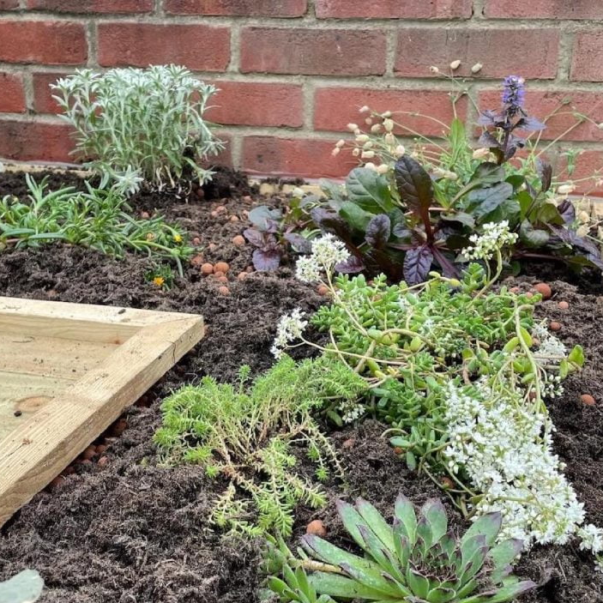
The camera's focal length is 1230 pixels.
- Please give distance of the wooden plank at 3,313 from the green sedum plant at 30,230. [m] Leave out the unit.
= 0.175
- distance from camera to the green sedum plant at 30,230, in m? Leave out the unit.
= 1.378
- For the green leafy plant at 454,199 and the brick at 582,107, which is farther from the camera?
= brick
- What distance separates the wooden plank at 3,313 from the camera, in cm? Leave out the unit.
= 123.4
